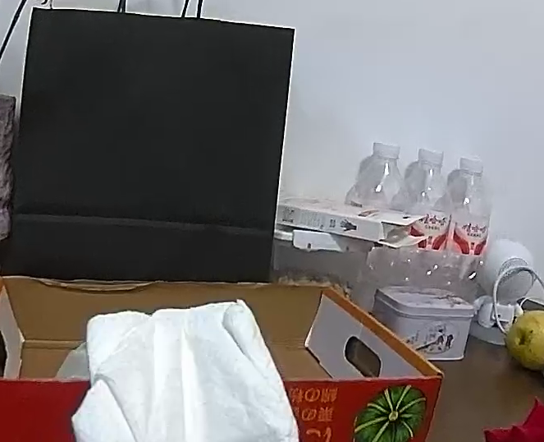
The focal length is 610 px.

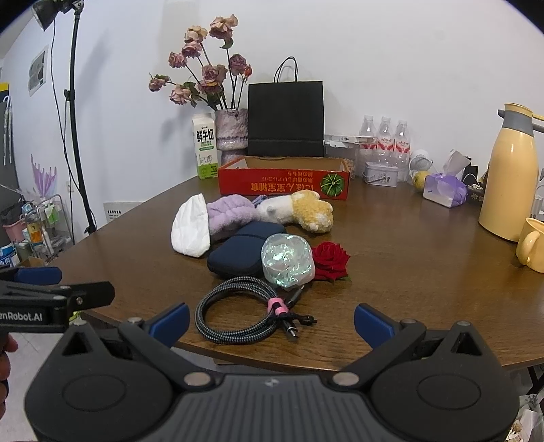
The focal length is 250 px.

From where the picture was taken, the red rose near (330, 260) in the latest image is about thirty centimetres away.
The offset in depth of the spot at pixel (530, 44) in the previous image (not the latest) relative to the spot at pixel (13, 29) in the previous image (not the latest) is sixteen centimetres.
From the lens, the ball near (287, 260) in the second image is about twenty-six centimetres away.
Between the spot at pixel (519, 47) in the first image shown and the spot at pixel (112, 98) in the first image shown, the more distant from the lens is the spot at pixel (519, 47) in the first image shown.
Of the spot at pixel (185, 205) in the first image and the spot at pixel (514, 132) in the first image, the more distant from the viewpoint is the spot at pixel (514, 132) in the first image.
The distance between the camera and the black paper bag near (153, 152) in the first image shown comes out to fifty-six centimetres.
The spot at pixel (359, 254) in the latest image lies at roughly thirty-six centimetres from the camera.
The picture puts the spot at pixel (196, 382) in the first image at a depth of fifteen centimetres.
